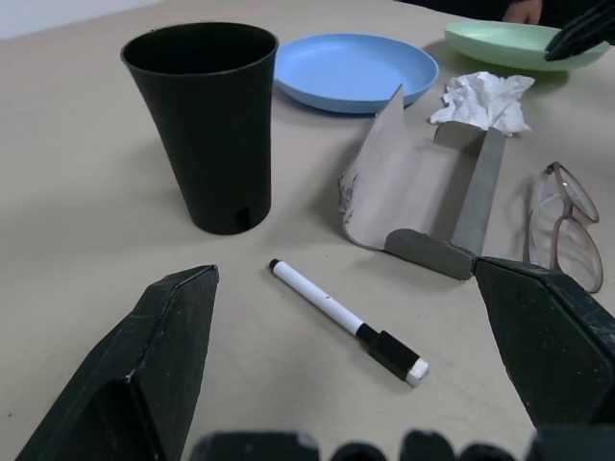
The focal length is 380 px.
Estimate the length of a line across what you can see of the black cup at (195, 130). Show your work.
Real span ~ 11.7 cm
Opposite edges: (192, 219), (200, 23)
Apparent span = sqrt((200 - 192)**2 + (219 - 23)**2) = 196 px
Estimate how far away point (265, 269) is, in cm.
23.2
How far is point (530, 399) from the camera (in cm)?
7.8
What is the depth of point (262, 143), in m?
0.21
